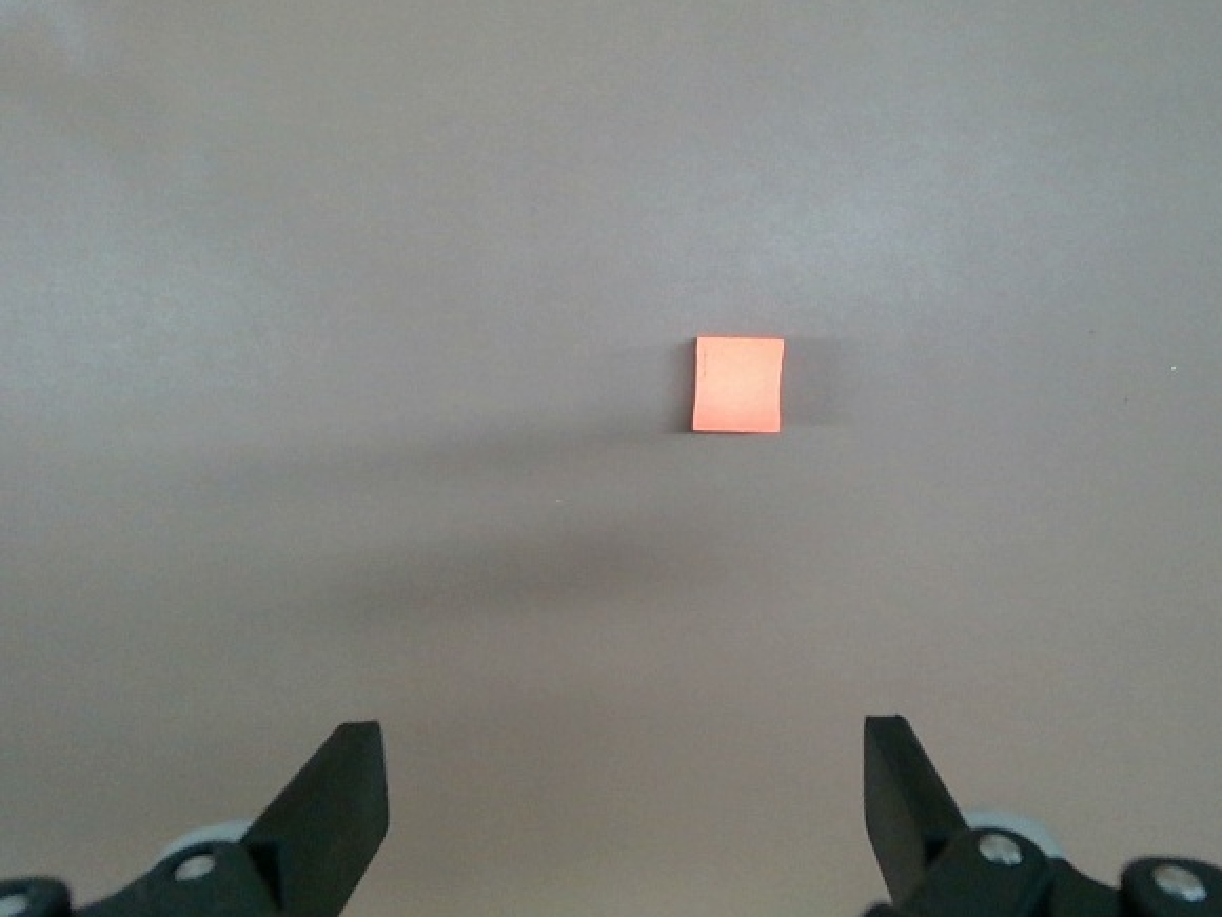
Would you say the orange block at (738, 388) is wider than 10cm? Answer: No.
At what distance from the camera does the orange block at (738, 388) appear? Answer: 55.2cm.
